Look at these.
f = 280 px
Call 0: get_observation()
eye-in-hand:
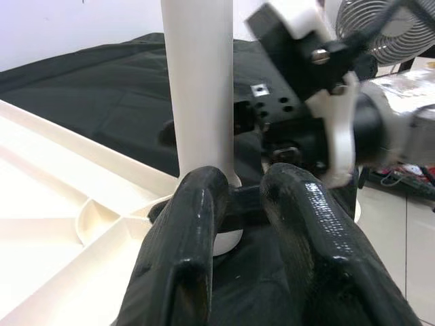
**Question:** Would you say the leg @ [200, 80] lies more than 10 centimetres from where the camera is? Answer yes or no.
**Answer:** Yes

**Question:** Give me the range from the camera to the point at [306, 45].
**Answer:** 12.2 centimetres

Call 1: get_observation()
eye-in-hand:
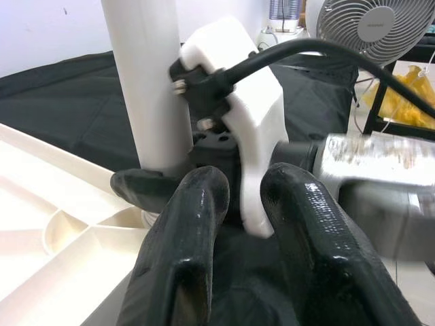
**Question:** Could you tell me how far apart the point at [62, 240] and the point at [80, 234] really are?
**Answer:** 2.5 centimetres

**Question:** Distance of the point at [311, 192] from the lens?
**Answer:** 7.1 centimetres

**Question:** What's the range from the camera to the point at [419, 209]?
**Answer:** 11.0 centimetres

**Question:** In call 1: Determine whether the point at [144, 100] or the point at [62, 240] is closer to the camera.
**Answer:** The point at [144, 100]

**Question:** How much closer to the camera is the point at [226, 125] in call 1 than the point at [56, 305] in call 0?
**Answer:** 2.6 centimetres

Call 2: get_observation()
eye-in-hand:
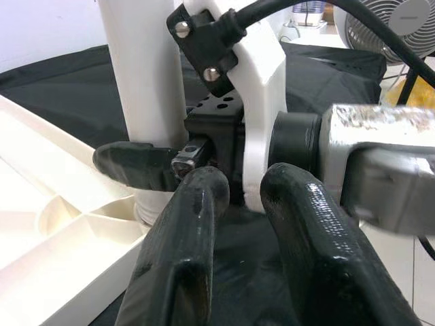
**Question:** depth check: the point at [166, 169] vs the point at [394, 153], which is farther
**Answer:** The point at [166, 169]

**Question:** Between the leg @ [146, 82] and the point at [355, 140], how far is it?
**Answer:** 9.8 centimetres

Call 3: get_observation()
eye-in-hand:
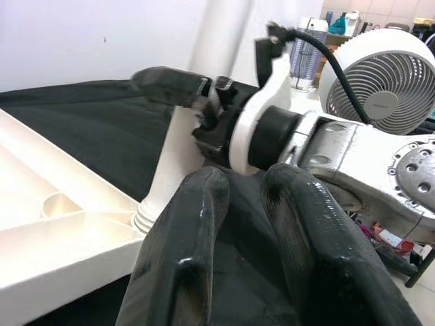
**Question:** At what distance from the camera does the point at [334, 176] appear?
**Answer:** 16.7 centimetres

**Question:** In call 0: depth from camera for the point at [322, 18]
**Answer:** 11.9 centimetres

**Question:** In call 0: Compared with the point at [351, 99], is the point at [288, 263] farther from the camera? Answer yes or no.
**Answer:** No

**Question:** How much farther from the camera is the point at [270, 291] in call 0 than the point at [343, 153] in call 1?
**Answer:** 3.3 centimetres

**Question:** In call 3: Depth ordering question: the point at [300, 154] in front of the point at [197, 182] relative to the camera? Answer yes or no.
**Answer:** No

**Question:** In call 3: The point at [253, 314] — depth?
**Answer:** 20.6 centimetres

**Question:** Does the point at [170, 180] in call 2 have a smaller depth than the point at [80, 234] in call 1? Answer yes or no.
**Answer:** Yes

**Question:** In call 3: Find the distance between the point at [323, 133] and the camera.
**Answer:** 18.0 centimetres

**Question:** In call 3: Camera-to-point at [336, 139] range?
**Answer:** 17.6 centimetres

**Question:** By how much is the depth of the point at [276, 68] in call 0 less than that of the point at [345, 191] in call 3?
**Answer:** 3.7 centimetres

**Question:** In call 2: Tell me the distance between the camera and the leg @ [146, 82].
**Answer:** 13.6 centimetres

